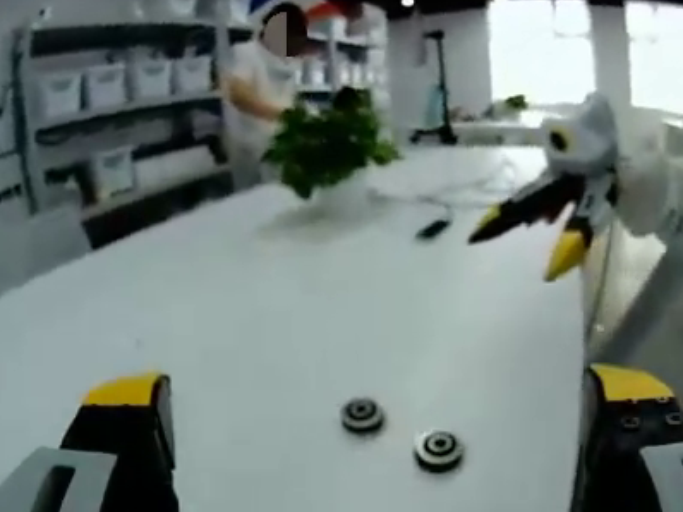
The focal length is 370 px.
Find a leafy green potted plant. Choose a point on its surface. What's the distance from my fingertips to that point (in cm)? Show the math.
Where the fingertips would meet: at (383, 378), depth ≈ 11.6 cm
Leafy green potted plant: at (330, 145), depth ≈ 88.4 cm
Forward = object depth - fingertip depth = 88.4 - 11.6 = 76.8 cm
Right of the fingertips ≈ -10.9 cm
Down from the fingertips ≈ -21.1 cm
Straight-line distance = √(forward² + right² + down²) = √(76.8² + (-10.9)² + (-21.1)²) = 80.4 cm
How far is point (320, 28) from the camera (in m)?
3.447
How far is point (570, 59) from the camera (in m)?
4.302
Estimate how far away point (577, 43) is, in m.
4.201
